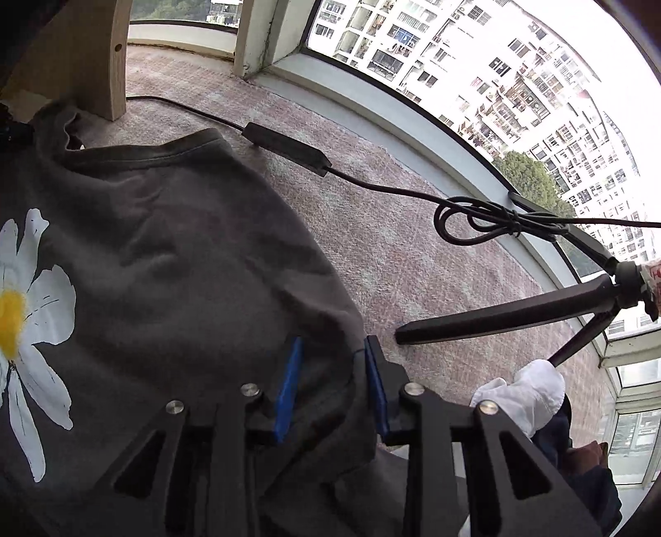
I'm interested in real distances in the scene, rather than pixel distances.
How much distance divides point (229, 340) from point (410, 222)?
0.130 m

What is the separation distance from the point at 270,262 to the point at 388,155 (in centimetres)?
11.6

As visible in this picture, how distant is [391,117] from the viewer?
16.7 cm

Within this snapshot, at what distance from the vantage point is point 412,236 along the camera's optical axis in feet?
0.509

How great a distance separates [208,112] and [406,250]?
162mm

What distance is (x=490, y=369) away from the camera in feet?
0.499

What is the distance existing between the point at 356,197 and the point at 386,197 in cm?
2.3

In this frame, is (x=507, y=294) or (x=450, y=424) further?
(x=507, y=294)

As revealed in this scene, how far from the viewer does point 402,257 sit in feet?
0.486

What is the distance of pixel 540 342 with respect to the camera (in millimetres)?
185

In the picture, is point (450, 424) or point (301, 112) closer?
point (450, 424)

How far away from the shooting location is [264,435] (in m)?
0.054

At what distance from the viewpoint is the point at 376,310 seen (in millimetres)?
134

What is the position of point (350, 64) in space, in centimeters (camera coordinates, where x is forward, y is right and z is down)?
(16.2, 1.6, -18.1)

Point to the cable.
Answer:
(372,186)

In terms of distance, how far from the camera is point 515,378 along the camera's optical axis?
6.29 inches

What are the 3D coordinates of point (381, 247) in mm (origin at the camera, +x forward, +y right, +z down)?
(145, 29, -16)
